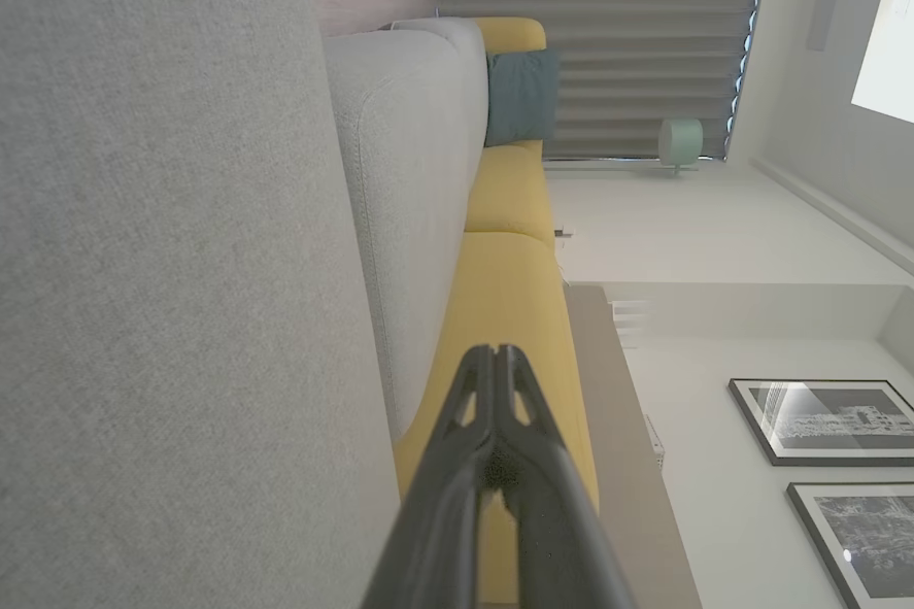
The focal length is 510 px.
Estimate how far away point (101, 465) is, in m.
0.158
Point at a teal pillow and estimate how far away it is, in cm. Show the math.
Pixel: (520, 71)
Opposite edges: (520, 139), (523, 53)
Span in the image = √((523 - 520)² + (139 - 53)²) = 86 px
Actual span ≈ 42.8 cm
Distance = focal length · actual span / span in the image = 510 · 42.8 / 86 = 253.8 cm
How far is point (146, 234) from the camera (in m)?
0.175
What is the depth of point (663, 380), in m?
1.990
